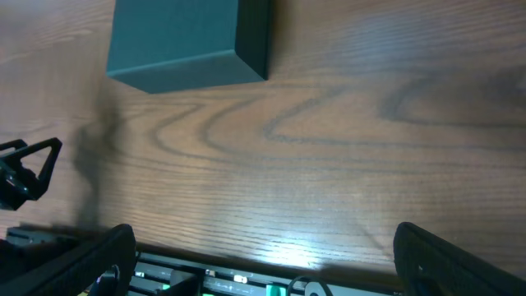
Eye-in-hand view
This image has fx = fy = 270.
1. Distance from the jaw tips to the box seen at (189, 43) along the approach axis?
approximately 9.4 inches
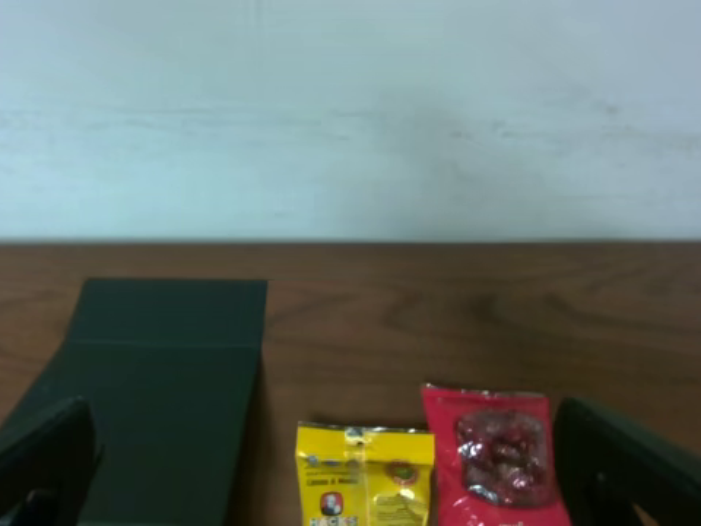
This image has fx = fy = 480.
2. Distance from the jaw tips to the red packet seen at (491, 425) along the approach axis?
approximately 8.9 inches
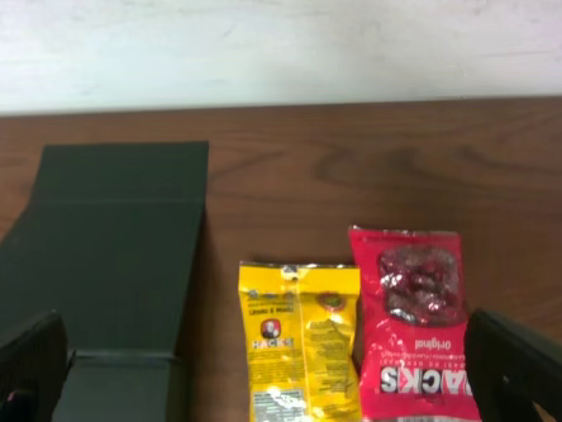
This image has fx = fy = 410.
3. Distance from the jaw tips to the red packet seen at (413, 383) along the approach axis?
approximately 7.0 inches
